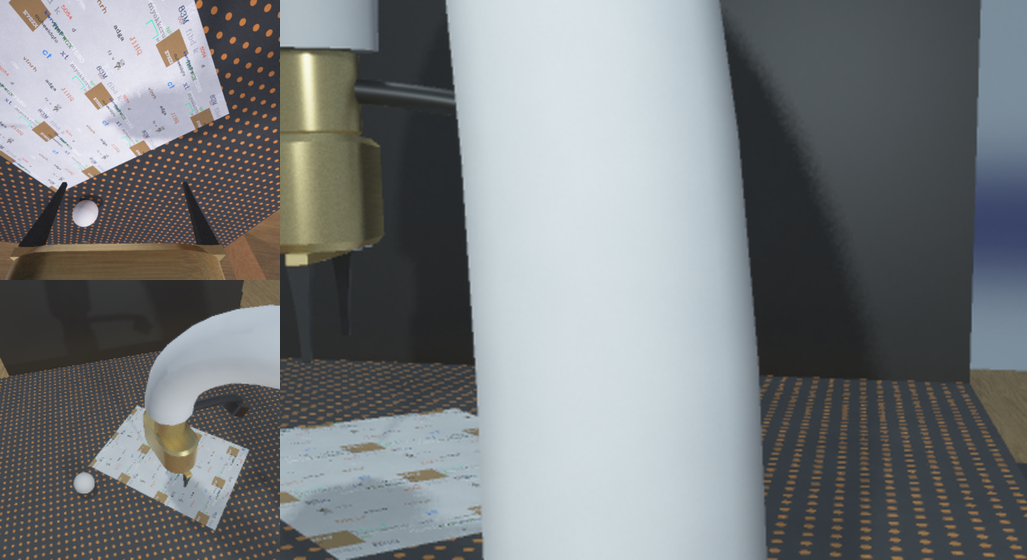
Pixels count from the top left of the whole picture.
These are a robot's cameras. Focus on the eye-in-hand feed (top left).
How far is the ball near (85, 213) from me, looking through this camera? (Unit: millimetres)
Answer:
261 millimetres
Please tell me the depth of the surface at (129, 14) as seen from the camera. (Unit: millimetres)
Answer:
137 millimetres
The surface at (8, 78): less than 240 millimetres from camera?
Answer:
yes
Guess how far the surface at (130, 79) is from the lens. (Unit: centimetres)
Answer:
16.9 centimetres
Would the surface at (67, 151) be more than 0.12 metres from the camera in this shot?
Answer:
yes
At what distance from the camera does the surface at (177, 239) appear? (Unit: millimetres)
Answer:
394 millimetres
